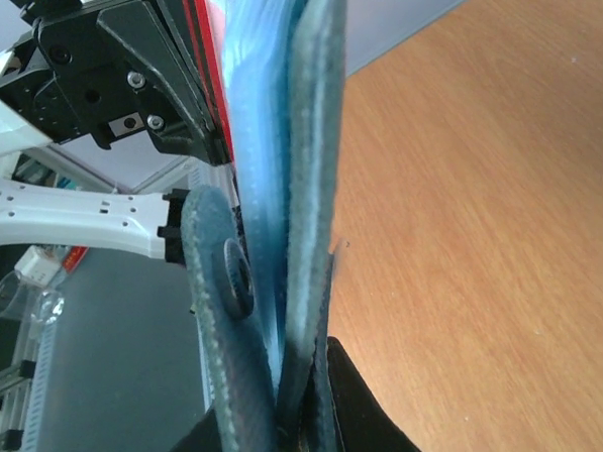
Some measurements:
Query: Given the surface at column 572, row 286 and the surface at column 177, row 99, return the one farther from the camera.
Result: The surface at column 572, row 286
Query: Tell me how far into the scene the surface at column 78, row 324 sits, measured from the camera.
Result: 69.7cm
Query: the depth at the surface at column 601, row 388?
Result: 31.6cm
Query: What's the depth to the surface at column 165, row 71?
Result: 13.8cm
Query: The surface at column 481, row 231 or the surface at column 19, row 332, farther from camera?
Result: The surface at column 19, row 332
